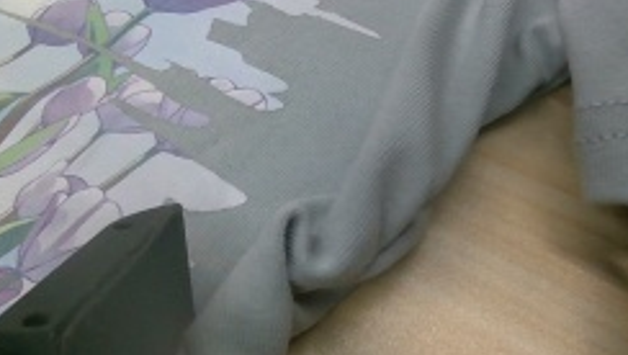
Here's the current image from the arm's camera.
Query: Of the shirt at 271,60 and the spot at pixel 142,312, which has the smaller depth?
Result: spot at pixel 142,312
Query: Tell me the distance from the viewpoint to the spot at pixel 86,39. Give it in cm. Just the number.
Result: 13.9
Query: Compared with the spot at pixel 160,333, is the spot at pixel 492,55 farther from the camera?
Result: Yes.
Query: Guess how far the spot at pixel 240,176 is from the lens. Give it in cm. Just the number.
Result: 11.5
Query: Is the spot at pixel 415,340 in excess of 5 centimeters from the lens?
Result: Yes.
